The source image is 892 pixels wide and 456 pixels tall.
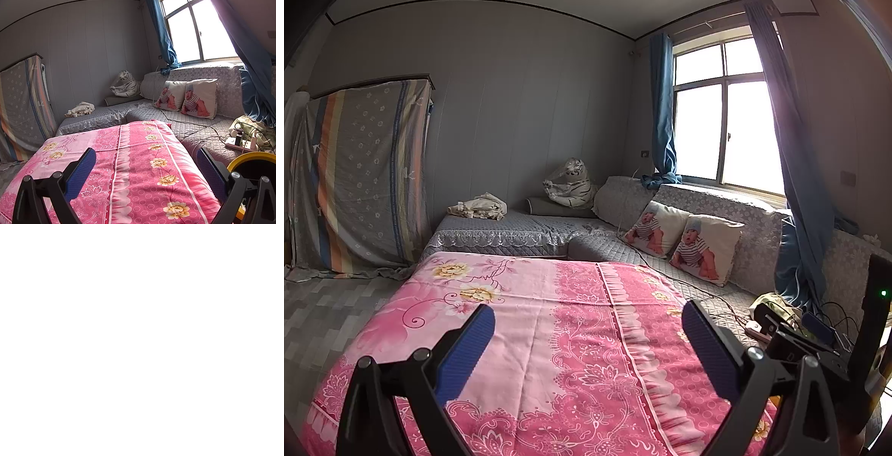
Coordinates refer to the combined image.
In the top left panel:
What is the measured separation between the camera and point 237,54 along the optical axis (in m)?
0.72

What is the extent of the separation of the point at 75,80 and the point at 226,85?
2.42 metres

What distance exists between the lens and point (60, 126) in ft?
4.73

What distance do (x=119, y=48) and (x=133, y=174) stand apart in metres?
2.61

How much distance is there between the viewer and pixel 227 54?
1224 millimetres

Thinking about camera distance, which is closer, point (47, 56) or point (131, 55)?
point (47, 56)

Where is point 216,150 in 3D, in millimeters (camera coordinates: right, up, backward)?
(390, -192, -514)

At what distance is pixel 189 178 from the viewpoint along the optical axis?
0.26 metres

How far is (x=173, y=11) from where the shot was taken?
1731 mm

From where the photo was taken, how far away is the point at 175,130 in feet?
2.77

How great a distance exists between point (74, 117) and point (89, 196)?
1.79m

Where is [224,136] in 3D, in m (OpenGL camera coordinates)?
(0.509, -0.148, -0.602)

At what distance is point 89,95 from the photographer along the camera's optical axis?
2330 mm

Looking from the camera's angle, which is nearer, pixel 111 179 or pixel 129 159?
pixel 111 179

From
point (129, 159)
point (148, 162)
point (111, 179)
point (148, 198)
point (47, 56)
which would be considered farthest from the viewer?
point (47, 56)

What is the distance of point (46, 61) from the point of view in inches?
72.45

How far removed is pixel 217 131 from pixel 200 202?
0.64m
